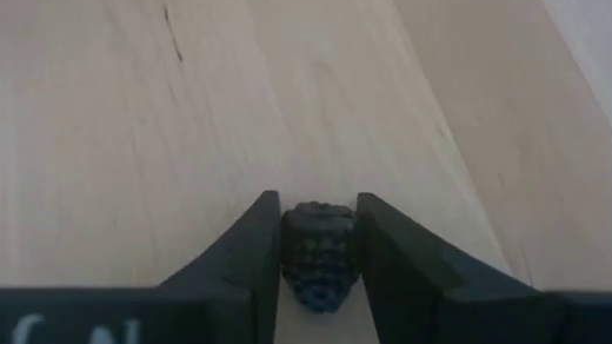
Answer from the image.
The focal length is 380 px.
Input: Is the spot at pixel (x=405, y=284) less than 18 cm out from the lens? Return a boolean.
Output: True
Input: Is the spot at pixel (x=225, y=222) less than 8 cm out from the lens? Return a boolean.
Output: False
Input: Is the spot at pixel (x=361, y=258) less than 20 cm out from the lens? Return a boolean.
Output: True
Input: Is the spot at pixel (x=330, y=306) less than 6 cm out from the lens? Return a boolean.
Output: False
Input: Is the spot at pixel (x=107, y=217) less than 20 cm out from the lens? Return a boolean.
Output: True
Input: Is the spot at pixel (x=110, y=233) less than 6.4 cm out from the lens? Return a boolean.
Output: False
